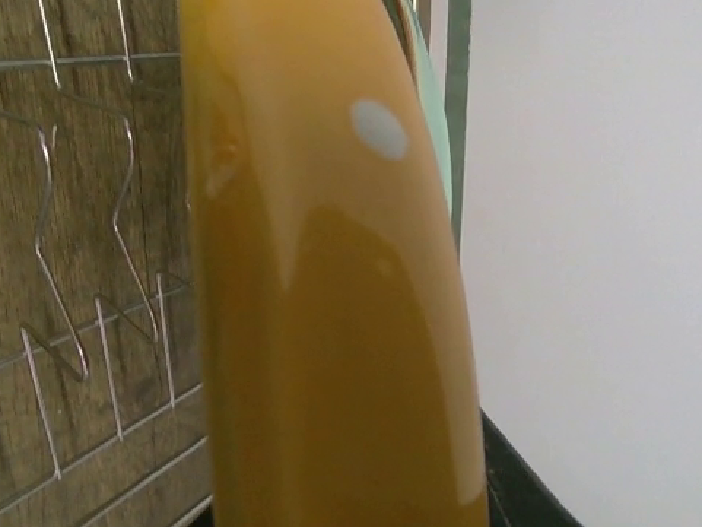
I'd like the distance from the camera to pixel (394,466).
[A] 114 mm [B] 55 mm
[B]
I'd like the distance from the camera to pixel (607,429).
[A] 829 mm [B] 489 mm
[B]
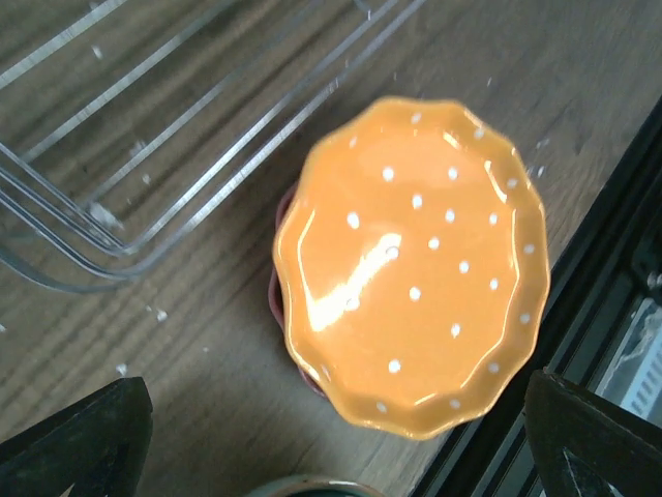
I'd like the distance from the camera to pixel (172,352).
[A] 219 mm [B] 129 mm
[A]
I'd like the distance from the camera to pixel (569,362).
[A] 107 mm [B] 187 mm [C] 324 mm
[C]
